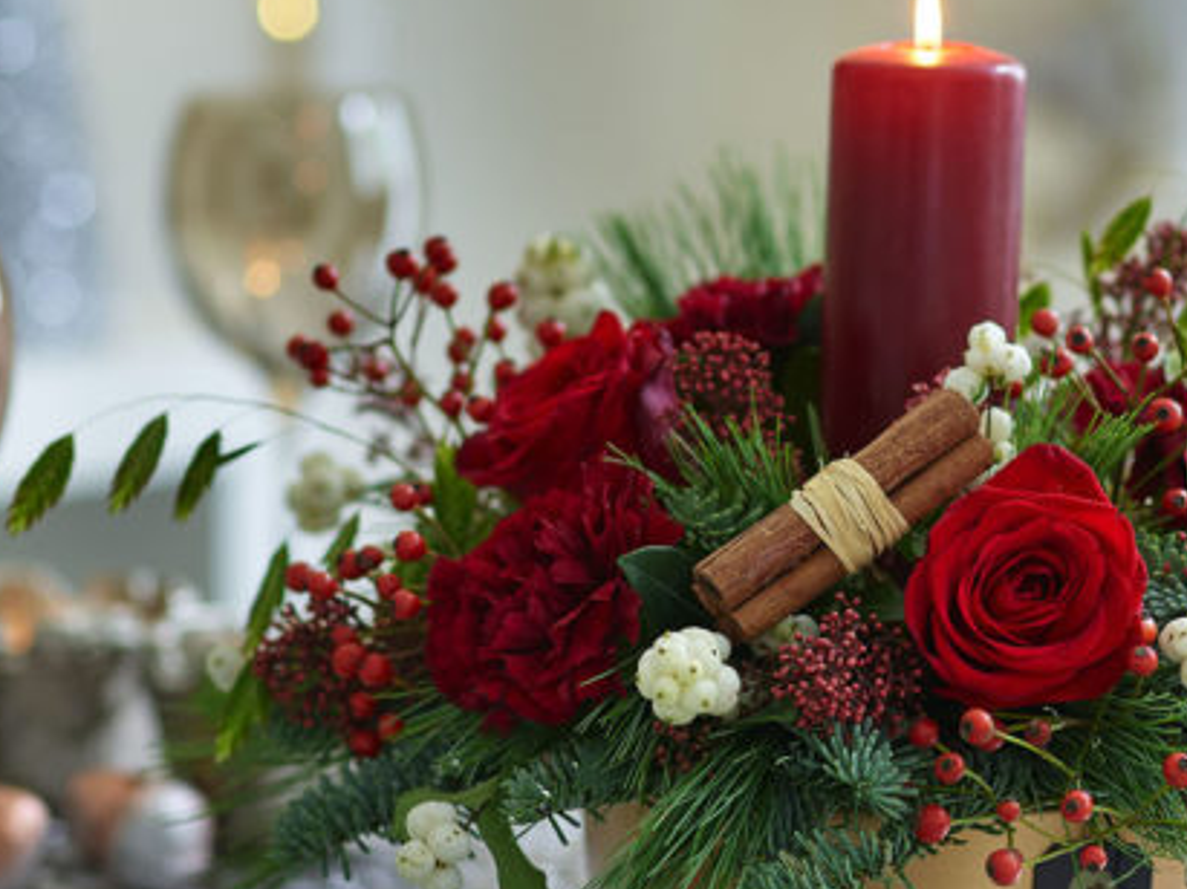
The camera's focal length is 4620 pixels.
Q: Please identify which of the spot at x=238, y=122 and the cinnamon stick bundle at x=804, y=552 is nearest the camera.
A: cinnamon stick bundle at x=804, y=552
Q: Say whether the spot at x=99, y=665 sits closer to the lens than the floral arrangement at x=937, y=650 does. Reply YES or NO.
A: NO
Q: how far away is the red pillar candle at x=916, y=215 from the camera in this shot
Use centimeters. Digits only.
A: 124
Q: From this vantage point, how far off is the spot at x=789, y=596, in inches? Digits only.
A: 46
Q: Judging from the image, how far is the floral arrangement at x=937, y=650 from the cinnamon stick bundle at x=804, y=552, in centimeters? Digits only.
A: 4
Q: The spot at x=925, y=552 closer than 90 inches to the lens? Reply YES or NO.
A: YES
